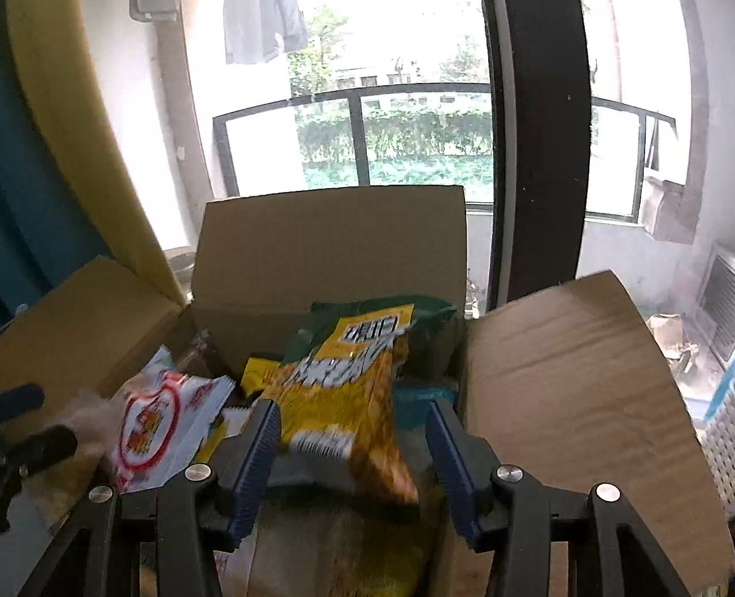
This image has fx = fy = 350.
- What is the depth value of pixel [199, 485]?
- Approx. 0.2 ft
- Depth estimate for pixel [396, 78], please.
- Approx. 4.5 ft
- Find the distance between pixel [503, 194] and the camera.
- Approx. 0.9 ft
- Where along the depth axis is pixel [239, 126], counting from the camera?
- Approx. 5.3 ft
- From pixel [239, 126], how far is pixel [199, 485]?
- Approx. 6.4 ft
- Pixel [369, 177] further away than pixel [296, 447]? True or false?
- True
